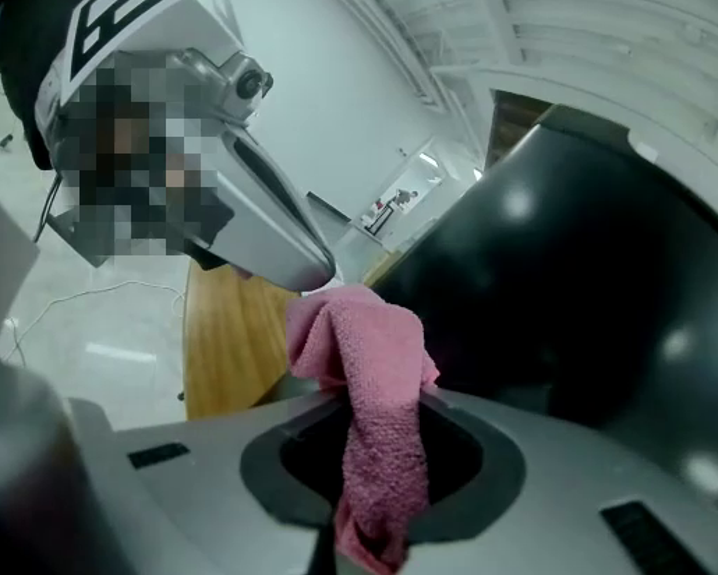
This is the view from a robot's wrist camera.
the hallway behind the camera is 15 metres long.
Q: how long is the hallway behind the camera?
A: the hallway is 15 metres long.
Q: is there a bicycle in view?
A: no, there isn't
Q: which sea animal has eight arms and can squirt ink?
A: an octopus
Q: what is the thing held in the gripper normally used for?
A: wiping or cleaning things
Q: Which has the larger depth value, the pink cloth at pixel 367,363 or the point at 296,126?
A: the point at 296,126
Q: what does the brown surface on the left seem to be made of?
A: wood
